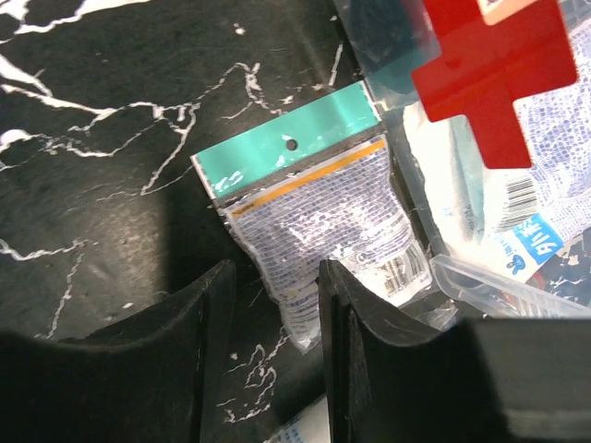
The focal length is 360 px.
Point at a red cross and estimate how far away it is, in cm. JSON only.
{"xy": [489, 66], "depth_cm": 9.5}
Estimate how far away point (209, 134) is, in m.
0.145
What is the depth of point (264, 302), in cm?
16.1
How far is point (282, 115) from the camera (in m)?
0.150
